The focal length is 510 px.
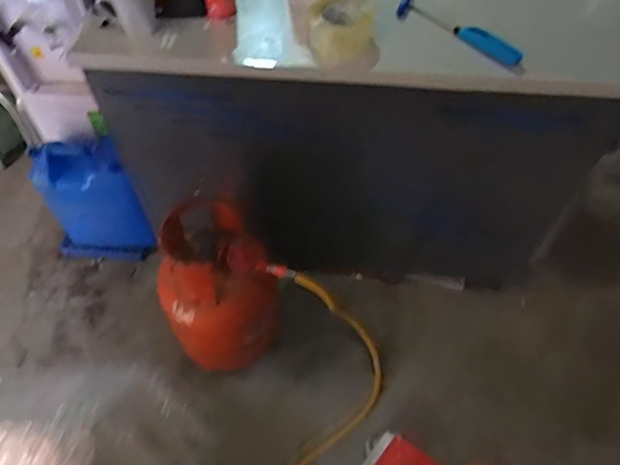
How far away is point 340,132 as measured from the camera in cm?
125.7

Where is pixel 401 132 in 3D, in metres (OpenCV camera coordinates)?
(0.211, -0.233, 1.209)

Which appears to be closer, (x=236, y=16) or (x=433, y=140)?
(x=236, y=16)

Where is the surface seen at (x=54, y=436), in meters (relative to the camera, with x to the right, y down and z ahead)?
(-0.141, 0.112, 0.279)

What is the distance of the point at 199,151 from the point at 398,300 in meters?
0.763

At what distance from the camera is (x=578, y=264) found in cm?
181.3

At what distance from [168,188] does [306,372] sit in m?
0.659

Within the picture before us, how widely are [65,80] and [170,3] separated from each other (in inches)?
19.80

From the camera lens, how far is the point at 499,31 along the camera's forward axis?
1.376 meters

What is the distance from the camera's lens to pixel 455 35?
3.298 ft

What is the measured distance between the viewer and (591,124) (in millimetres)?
1054

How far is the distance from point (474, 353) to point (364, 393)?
0.347 metres

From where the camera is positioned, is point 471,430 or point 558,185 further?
point 471,430

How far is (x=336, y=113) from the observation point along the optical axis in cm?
115.5

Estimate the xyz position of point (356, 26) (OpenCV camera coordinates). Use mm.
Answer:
(89, -401, 992)

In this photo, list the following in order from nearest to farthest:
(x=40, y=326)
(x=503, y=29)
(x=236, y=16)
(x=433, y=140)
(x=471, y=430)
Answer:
(x=236, y=16) < (x=433, y=140) < (x=503, y=29) < (x=471, y=430) < (x=40, y=326)

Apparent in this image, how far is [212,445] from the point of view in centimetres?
136.2

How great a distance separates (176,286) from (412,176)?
676 millimetres

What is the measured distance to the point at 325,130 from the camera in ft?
4.089

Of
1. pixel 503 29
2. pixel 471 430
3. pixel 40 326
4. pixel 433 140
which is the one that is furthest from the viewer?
pixel 40 326

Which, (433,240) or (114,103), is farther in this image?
(433,240)

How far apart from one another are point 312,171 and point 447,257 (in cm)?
53.6

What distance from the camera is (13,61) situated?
1353 millimetres
